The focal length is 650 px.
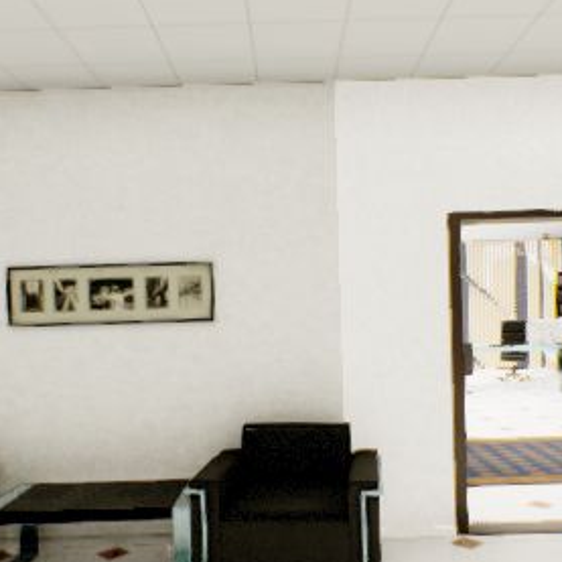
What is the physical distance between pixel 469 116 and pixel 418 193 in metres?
0.60

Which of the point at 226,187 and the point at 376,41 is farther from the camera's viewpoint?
the point at 226,187

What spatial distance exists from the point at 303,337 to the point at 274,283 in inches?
16.0

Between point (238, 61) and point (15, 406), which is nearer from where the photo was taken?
point (238, 61)

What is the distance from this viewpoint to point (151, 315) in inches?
168

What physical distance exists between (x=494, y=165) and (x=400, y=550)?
2545 millimetres

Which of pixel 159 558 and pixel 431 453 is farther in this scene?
pixel 431 453

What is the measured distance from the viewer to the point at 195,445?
4234 mm

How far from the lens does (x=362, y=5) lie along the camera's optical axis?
328 centimetres

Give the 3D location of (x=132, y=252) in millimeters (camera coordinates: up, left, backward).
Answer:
(171, 969, -4302)

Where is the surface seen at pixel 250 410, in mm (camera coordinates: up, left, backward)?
(-869, 196, -4237)

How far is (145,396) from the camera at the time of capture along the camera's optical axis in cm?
425

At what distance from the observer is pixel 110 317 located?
4275 millimetres

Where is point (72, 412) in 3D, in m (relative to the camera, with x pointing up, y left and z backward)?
(-0.88, 1.37, -4.25)

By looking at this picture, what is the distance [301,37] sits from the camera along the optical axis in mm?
3636

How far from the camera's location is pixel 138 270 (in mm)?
4290

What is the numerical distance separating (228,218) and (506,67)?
200 cm

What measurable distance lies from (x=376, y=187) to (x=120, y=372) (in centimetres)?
207

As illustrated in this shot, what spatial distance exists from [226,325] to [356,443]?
116 centimetres

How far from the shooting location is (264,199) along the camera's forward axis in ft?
14.1

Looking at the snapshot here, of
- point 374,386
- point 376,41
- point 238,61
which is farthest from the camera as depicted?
point 374,386

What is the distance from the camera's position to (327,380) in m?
4.24

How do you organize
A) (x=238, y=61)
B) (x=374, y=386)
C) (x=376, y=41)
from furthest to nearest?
(x=374, y=386) → (x=238, y=61) → (x=376, y=41)
